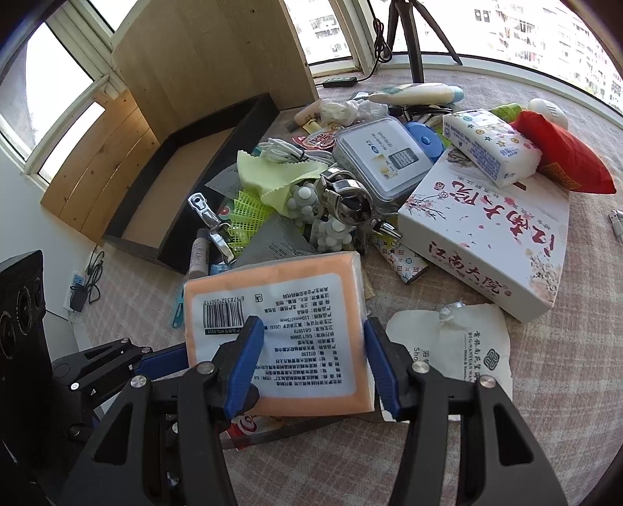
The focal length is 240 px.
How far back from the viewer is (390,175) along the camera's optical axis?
6.60 inches

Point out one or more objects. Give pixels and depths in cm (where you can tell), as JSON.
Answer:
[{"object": "white flowered box", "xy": [490, 241], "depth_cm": 11.5}, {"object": "wooden board", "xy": [210, 58]}, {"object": "tin", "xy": [381, 159], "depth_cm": 17.0}, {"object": "red pouch", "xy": [564, 156]}]

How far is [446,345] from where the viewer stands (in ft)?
0.405

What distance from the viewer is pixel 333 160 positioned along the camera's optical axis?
0.198m

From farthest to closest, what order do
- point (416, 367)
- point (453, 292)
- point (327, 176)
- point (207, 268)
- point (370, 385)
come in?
point (207, 268) → point (453, 292) → point (327, 176) → point (370, 385) → point (416, 367)

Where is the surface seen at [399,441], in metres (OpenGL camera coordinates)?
(0.059, -0.123, -0.119)

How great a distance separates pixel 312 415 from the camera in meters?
0.107

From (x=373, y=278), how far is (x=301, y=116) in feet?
0.862

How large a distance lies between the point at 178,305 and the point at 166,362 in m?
0.121

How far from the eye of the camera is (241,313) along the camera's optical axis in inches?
5.00

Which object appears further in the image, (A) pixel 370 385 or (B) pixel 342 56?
(B) pixel 342 56

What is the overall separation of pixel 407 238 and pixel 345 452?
0.526 ft

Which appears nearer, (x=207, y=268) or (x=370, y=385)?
(x=370, y=385)

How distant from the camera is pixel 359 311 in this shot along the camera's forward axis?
0.111 metres

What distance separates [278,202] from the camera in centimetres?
16.0

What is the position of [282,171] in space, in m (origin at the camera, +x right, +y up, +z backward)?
(-0.026, 0.077, -0.199)

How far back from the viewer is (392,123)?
179mm

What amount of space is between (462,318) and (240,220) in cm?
17.1
